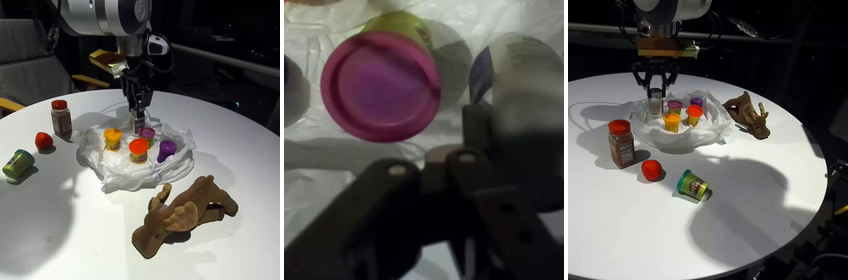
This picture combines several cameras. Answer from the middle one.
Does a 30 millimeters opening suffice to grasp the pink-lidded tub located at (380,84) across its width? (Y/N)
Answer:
N
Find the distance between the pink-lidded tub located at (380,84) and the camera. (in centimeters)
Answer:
19.9 centimeters
